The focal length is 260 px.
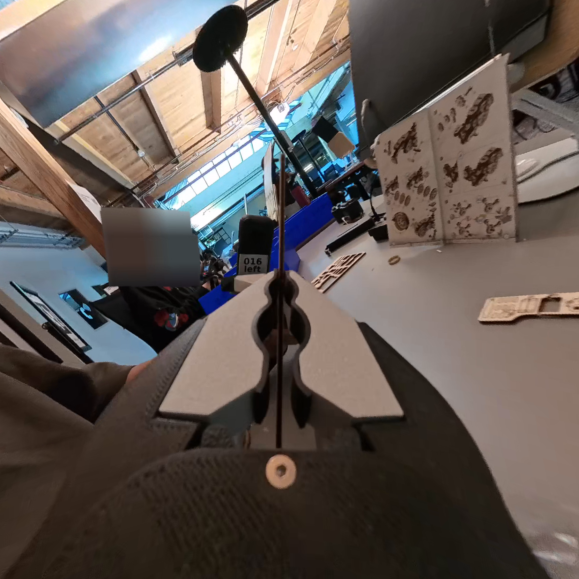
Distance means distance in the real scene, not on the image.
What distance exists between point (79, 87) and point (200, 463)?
2.842m

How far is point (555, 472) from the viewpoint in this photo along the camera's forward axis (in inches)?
4.56

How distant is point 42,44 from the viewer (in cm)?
178.1

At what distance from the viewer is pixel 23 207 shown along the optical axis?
12.070ft

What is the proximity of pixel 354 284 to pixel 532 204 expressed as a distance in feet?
0.741

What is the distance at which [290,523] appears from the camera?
0.043 meters

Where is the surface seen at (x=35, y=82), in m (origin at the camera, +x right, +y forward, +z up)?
(-1.807, 1.814, 1.472)

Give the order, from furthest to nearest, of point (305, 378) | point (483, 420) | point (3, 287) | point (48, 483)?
point (3, 287) → point (48, 483) → point (483, 420) → point (305, 378)

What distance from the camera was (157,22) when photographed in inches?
76.20

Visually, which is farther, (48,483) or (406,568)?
(48,483)

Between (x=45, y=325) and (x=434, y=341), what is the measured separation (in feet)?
3.969

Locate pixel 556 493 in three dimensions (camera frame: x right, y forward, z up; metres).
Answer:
(0.113, 0.110, -0.087)

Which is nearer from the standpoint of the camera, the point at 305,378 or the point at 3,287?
the point at 305,378

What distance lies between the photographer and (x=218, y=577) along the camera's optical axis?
1.46 inches

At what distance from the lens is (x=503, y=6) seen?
0.771ft

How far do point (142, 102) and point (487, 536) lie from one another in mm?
5337

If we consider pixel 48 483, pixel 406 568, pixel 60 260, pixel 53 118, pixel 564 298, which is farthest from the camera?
pixel 60 260

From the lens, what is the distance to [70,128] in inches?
130.19

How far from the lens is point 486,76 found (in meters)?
0.244

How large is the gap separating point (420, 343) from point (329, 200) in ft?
3.104

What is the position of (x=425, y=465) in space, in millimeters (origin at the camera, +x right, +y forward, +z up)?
(29, 55, -37)

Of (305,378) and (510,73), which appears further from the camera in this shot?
(510,73)

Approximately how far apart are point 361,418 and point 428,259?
33.0cm
